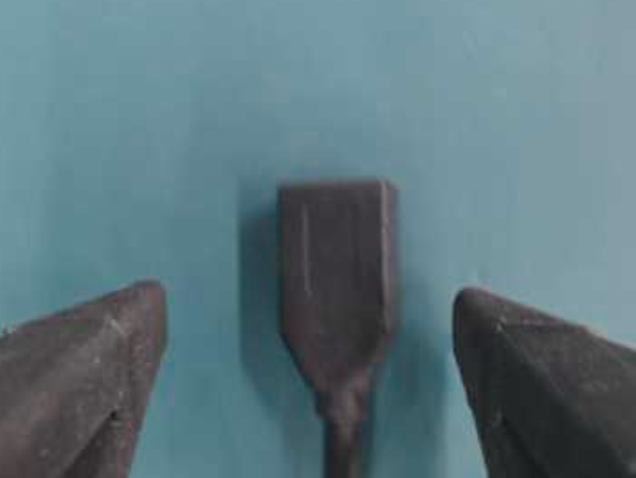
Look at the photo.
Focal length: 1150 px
**What's the range from the camera to the socket near (336,266) (inches)? Just the number.**
6.5

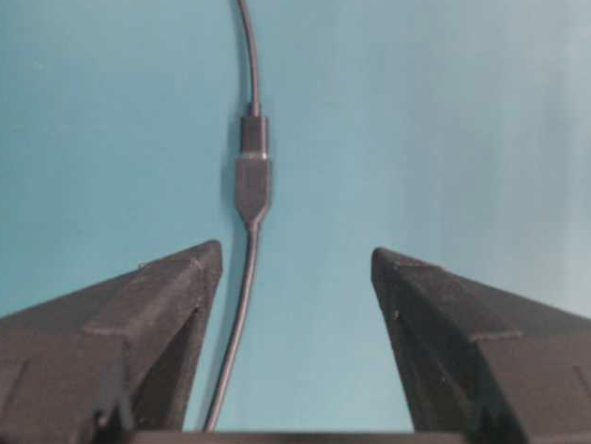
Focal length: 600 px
**What's the range from the camera to the point at (449,243) (inches)? Just the number.**
12.5

